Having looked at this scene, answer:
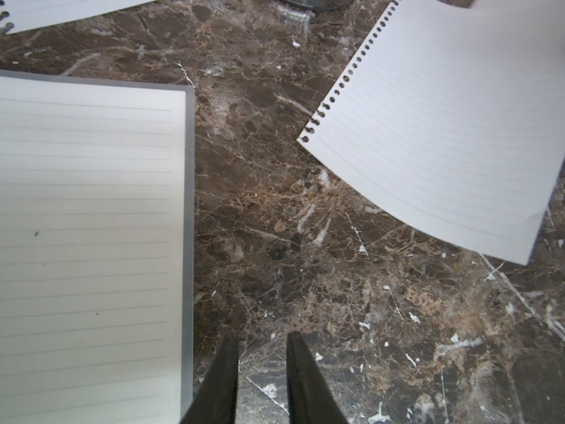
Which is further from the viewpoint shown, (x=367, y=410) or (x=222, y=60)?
(x=222, y=60)

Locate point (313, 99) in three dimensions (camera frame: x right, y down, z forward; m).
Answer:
(0.026, -0.090, 0.207)

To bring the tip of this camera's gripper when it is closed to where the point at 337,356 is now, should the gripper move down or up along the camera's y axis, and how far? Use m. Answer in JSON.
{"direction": "down", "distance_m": 0.039}

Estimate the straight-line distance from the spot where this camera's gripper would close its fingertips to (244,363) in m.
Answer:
0.064

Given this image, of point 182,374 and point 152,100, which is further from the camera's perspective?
point 152,100

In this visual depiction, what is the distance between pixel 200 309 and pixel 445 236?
0.659 ft

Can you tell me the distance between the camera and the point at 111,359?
0.124 m

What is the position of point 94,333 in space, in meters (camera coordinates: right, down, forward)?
(-0.106, 0.064, 0.124)

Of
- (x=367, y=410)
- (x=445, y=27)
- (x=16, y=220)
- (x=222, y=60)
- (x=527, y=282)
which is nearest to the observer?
(x=16, y=220)

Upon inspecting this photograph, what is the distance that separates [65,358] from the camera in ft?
0.387

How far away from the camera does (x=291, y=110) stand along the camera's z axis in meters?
0.199

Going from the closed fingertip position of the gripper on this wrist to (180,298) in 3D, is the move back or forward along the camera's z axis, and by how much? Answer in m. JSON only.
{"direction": "forward", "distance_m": 0.047}

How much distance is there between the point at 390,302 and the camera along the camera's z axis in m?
0.183

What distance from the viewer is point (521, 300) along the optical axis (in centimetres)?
21.7

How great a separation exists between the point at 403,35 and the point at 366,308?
0.256 meters

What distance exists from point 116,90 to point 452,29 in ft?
1.132

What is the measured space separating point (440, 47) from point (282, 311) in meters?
0.300

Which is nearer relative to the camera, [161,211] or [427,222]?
[161,211]

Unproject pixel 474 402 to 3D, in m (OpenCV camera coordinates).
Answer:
(0.136, 0.128, 0.183)

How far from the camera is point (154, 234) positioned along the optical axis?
0.145 metres

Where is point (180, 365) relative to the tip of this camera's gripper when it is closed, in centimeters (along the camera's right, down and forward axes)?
(-5.1, 3.3, 3.8)

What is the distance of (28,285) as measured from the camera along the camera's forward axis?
0.395 ft

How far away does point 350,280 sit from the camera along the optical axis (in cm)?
17.7

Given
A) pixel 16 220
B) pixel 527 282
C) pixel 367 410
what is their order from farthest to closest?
pixel 527 282 > pixel 367 410 > pixel 16 220

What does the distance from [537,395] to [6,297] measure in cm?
36.5

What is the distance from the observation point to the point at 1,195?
0.125m

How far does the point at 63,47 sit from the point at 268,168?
17.1cm
